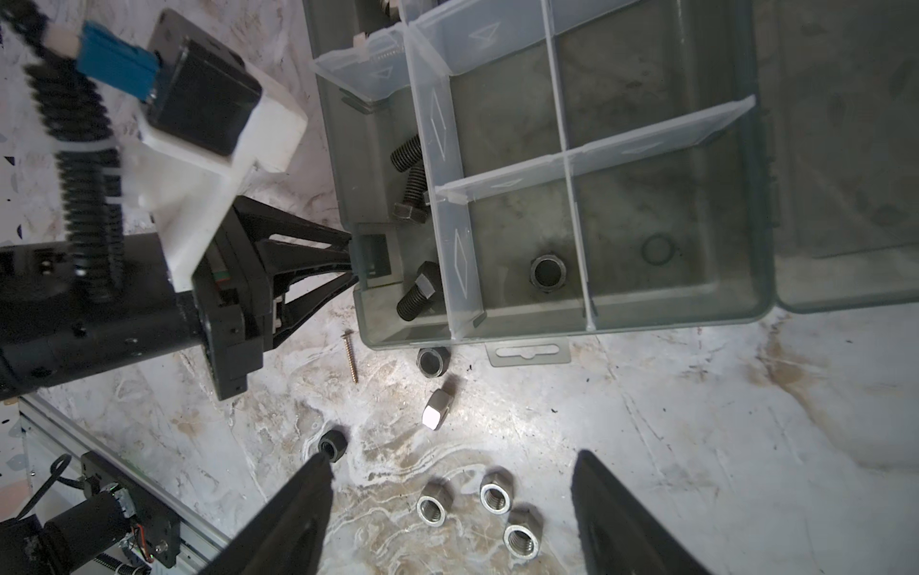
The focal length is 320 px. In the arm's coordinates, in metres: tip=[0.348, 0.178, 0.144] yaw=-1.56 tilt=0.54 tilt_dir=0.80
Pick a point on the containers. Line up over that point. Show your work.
Containers: pixel (671, 321)
Spot straight below the gripper: (513, 370)
Offset right in the image ~ 0.069 m
Offset up in the image ~ 0.031 m
Image right, in the arm's axes = (cos(yaw), sin(yaw)) = (cos(-1.56), sin(-1.56)) = (0.011, -1.000)
Image up, in the arm's axes = (-sin(yaw), cos(yaw)) = (1.000, 0.011)
Move = offset right * image right + offset up * image up = 0.069 * (0.011, -1.000) + 0.031 * (1.000, 0.011) = (0.032, -0.069) m
Target = tip + move = (0.348, 0.178) + (0.032, -0.069) = (0.380, 0.109) m
Length of the move = sqrt(0.032**2 + (-0.069)**2) = 0.076 m
Lined up already (within 0.02 m)? 0.076 >= 0.02, so no
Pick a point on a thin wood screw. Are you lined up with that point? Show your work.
Thin wood screw: pixel (350, 357)
Spot straight below the gripper: (513, 370)
Offset right in the image ~ -0.139 m
Offset up in the image ~ -0.019 m, ignoring height (the point only appears above the landing spot because of the viewpoint)
Image right, in the arm's axes = (cos(yaw), sin(yaw)) = (cos(-1.56), sin(-1.56)) = (0.011, -1.000)
Image up, in the arm's axes = (-sin(yaw), cos(yaw)) = (1.000, 0.011)
Move = offset right * image right + offset up * image up = -0.139 * (0.011, -1.000) + (-0.019) * (1.000, 0.011) = (-0.021, 0.139) m
Target = tip + move = (0.348, 0.178) + (-0.021, 0.139) = (0.327, 0.317) m
Length of the move = sqrt((-0.021)**2 + 0.139**2) = 0.141 m
Lined up (within 0.02 m)? 0.141 >= 0.02, so no
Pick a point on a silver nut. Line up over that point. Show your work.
Silver nut: pixel (437, 408)
Spot straight below the gripper: (513, 370)
Offset right in the image ~ -0.053 m
Offset up in the image ~ -0.037 m
Image right, in the arm's axes = (cos(yaw), sin(yaw)) = (cos(-1.56), sin(-1.56)) = (0.011, -1.000)
Image up, in the arm's axes = (-sin(yaw), cos(yaw)) = (1.000, 0.011)
Move = offset right * image right + offset up * image up = -0.053 * (0.011, -1.000) + (-0.037) * (1.000, 0.011) = (-0.038, 0.053) m
Target = tip + move = (0.348, 0.178) + (-0.038, 0.053) = (0.310, 0.231) m
Length of the move = sqrt((-0.038)**2 + 0.053**2) = 0.065 m
Lined up already (within 0.02 m)? 0.065 >= 0.02, so no
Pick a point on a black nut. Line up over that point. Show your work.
Black nut: pixel (331, 444)
Spot straight below the gripper: (513, 370)
Offset right in the image ~ -0.156 m
Offset up in the image ~ -0.088 m
Image right, in the arm's axes = (cos(yaw), sin(yaw)) = (cos(-1.56), sin(-1.56)) = (0.011, -1.000)
Image up, in the arm's axes = (-sin(yaw), cos(yaw)) = (1.000, 0.011)
Move = offset right * image right + offset up * image up = -0.156 * (0.011, -1.000) + (-0.088) * (1.000, 0.011) = (-0.090, 0.155) m
Target = tip + move = (0.348, 0.178) + (-0.090, 0.155) = (0.258, 0.333) m
Length of the move = sqrt((-0.090)**2 + 0.155**2) = 0.179 m
Lined up already (within 0.02 m)? 0.179 >= 0.02, so no
